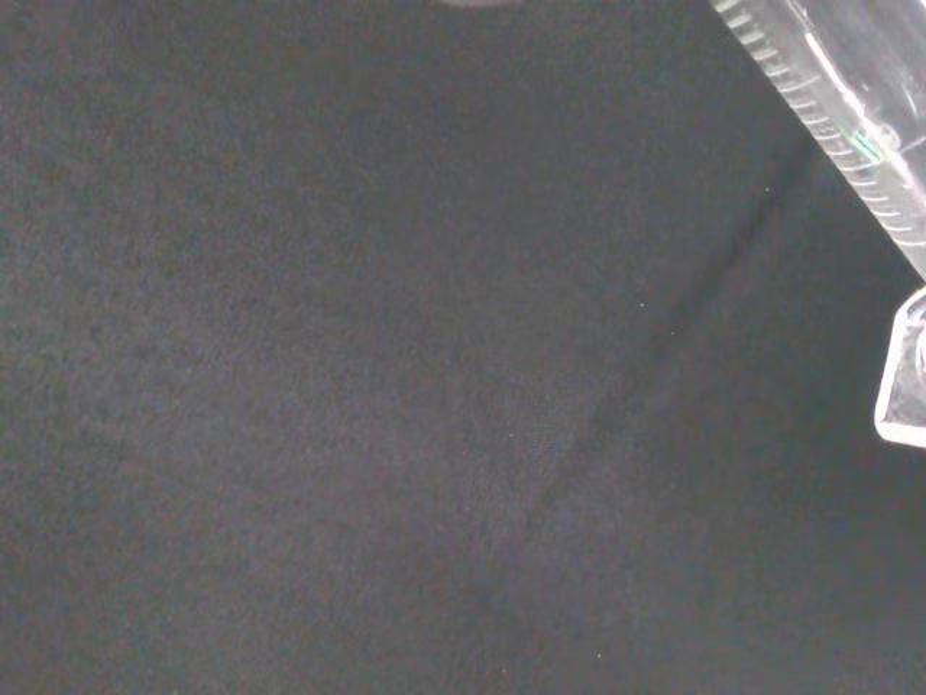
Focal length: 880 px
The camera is 28.7 cm above the work surface.
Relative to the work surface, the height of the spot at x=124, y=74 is 0.0 cm.
